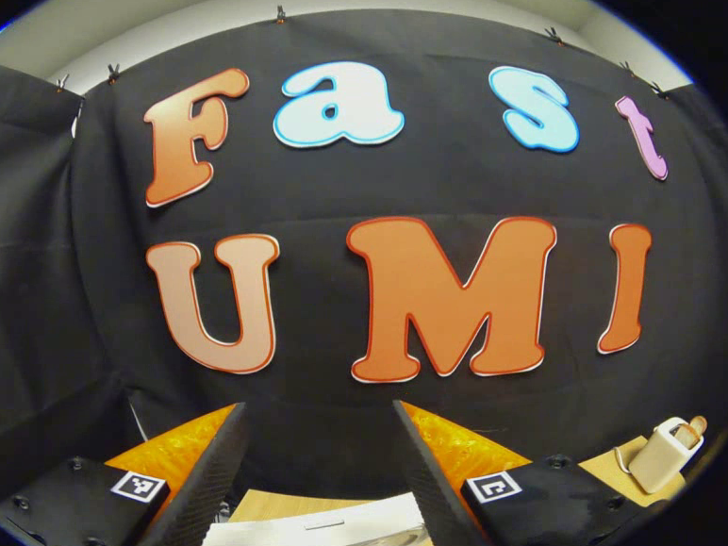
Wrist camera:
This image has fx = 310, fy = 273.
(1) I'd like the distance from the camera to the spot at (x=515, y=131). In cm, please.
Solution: 44.5 cm
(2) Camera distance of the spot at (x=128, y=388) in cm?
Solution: 56.9 cm
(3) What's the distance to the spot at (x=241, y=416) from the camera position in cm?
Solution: 12.4 cm
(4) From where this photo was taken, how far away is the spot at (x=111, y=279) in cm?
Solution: 55.2 cm
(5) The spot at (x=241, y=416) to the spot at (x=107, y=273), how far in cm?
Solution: 71.6 cm
